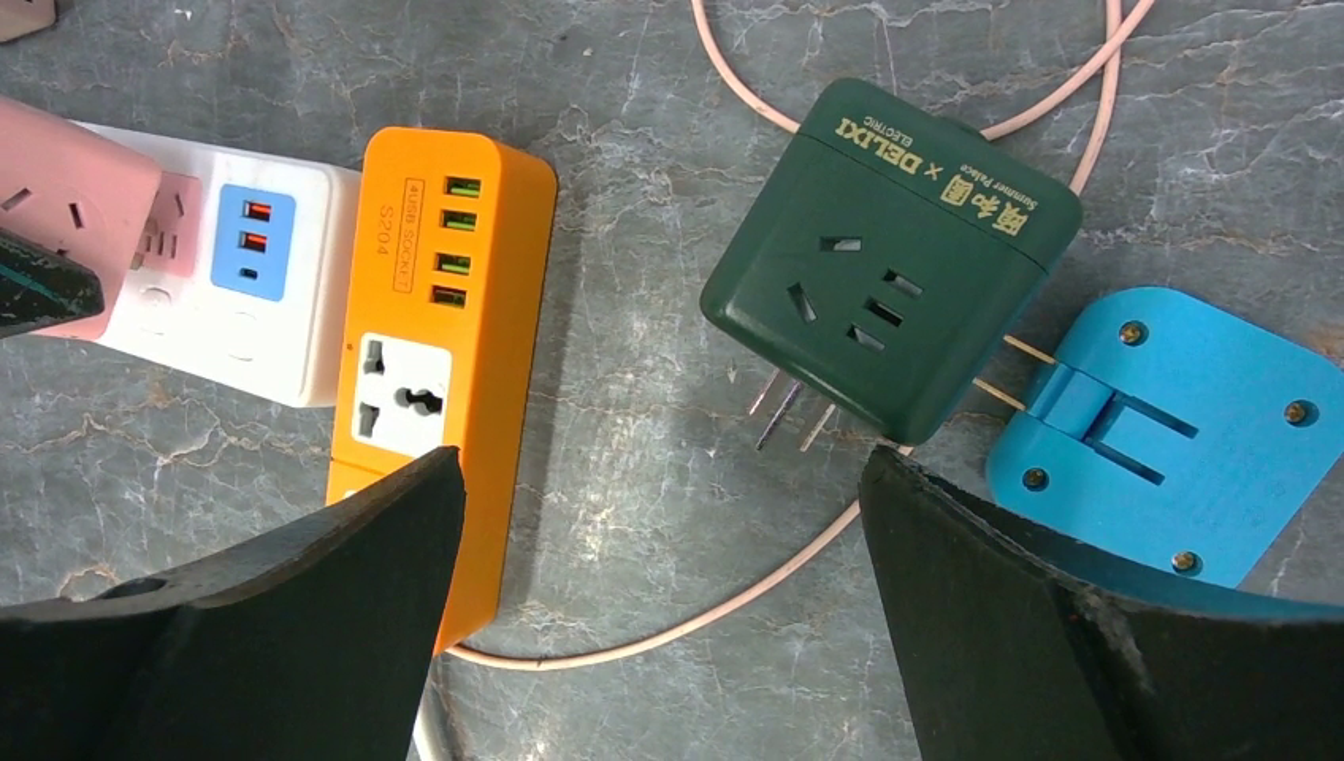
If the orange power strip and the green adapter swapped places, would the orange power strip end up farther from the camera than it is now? no
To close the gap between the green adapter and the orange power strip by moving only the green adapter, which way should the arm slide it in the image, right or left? left
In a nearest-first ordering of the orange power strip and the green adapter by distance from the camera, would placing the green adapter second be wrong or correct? wrong
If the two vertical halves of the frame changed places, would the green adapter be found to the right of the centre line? no
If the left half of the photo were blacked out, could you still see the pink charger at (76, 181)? no
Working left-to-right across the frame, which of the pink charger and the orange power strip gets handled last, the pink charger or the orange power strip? the orange power strip
